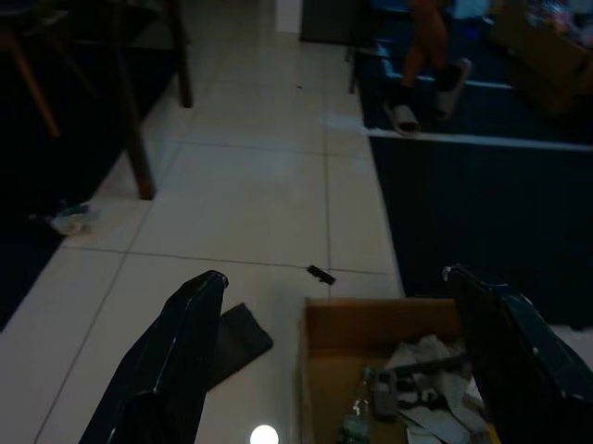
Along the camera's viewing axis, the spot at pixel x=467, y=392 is seven hundred thirty-two millimetres out.
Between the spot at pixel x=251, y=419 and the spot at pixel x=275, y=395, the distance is sixty-six millimetres.
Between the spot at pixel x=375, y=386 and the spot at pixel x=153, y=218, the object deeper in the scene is the spot at pixel x=153, y=218.
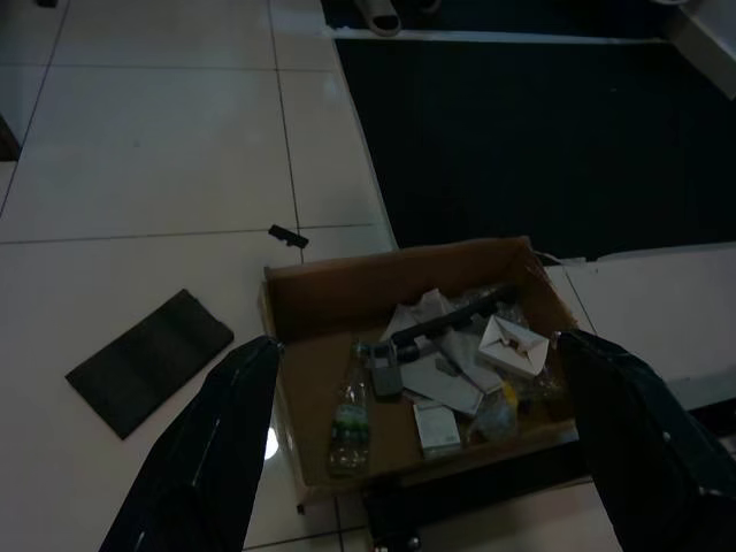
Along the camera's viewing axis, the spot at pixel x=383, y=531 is five hundred seventy-three millimetres out.
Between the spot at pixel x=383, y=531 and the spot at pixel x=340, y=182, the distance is six hundred ninety-six millimetres.
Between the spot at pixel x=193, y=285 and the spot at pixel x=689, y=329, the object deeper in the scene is the spot at pixel x=689, y=329.
